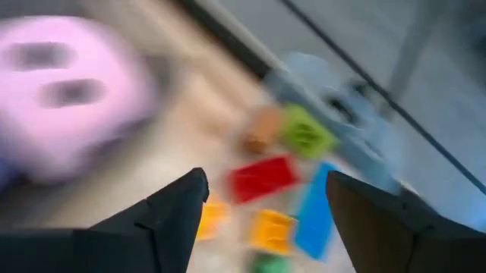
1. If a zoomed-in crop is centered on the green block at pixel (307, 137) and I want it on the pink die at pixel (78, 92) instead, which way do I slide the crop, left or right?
Left.
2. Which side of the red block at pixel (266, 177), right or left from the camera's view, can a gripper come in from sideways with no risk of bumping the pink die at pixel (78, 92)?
Right.
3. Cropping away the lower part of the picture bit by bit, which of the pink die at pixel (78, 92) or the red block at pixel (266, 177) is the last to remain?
The pink die.
